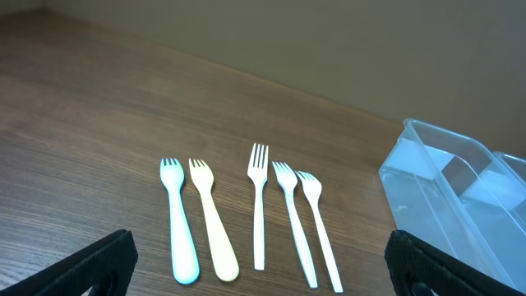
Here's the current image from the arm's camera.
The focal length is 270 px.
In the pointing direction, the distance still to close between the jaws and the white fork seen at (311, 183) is 22.6 cm.
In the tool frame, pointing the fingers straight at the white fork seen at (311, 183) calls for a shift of 6.3 cm to the right and 12.5 cm down.
